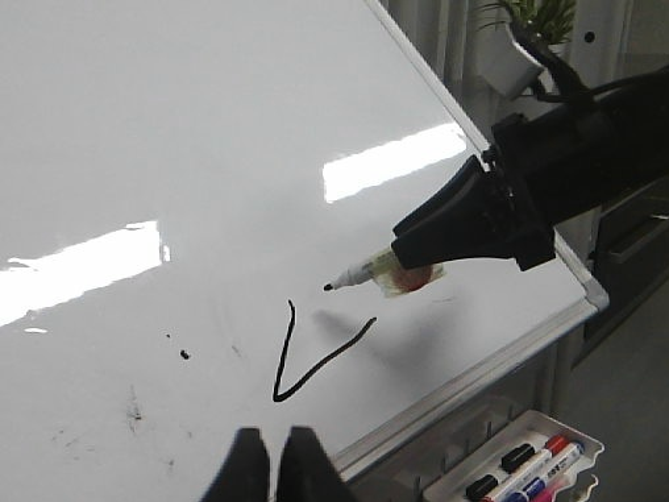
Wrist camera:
- How much do the fingers need to go left or right to get in line with the whiteboard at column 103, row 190? [millimeters]
- Left 114 millimetres.
- Along the gripper's axis, how far is the whiteboard ahead of the jaws? [millimeters]
- About 351 millimetres.
